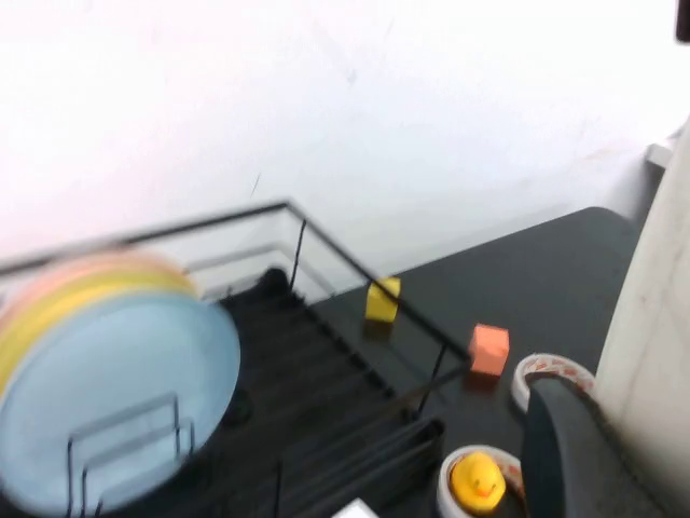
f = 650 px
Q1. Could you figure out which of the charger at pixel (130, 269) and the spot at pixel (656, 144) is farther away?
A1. There isn't a charger in this view.

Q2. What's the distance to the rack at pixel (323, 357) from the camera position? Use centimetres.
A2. Around 70.6 centimeters.

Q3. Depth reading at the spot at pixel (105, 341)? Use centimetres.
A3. That's 47.5 centimeters.

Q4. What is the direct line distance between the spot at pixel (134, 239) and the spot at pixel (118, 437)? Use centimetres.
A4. Around 20.8 centimeters.

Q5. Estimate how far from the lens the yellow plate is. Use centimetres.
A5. Roughly 48.5 centimeters from the viewpoint.

